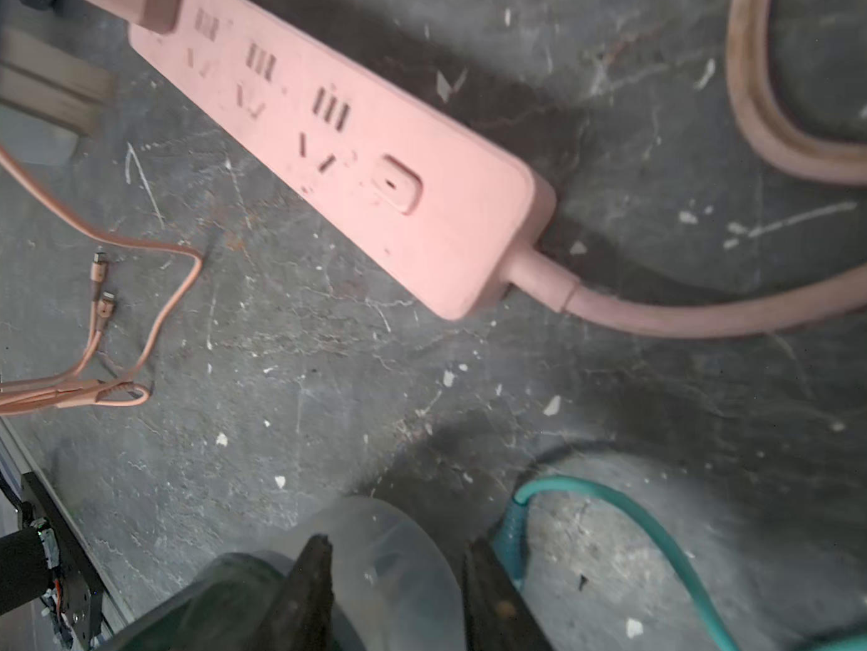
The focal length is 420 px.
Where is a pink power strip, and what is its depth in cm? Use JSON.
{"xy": [430, 197], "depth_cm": 11.8}
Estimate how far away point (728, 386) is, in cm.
10.5
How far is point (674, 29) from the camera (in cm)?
10.6
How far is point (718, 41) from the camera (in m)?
0.101
